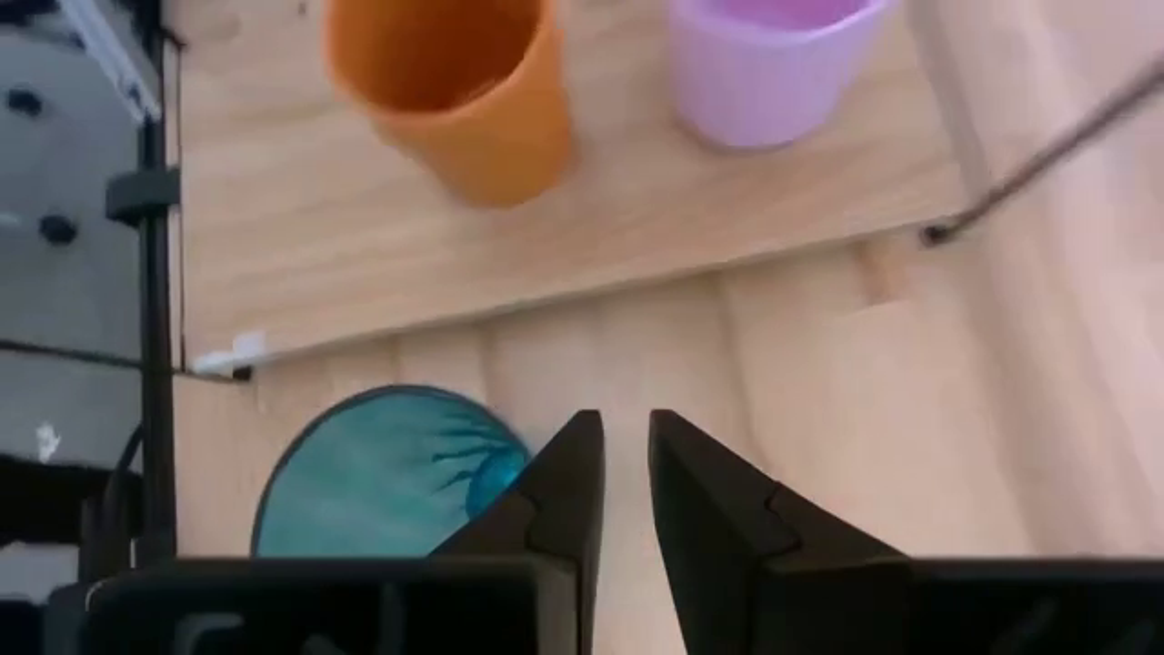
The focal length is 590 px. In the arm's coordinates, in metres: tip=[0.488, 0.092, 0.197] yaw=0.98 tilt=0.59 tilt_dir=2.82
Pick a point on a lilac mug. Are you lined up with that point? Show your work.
Lilac mug: pixel (773, 66)
Going straight down, the gripper lands at: (666, 447)
Gap right in the picture ≈ 0.046 m
Gap up in the picture ≈ 0.136 m
Picture right, in the arm's axes = (cos(yaw), sin(yaw)) = (cos(0.98), sin(0.98)) = (0.557, 0.830)
Picture up, in the arm's axes = (-sin(yaw), cos(yaw)) = (-0.830, 0.557)
Move = gap right * picture right + gap up * picture up = 0.046 * (0.557, 0.830) + 0.136 * (-0.830, 0.557) = (-0.087, 0.114) m
Target = tip + move = (0.488, 0.092) + (-0.087, 0.114) = (0.401, 0.206) m
Distance to move = sqrt((-0.087)^2 + 0.114^2) = 0.143 m
Lined up (within 0.02 m)? 0.143 >= 0.02, so no
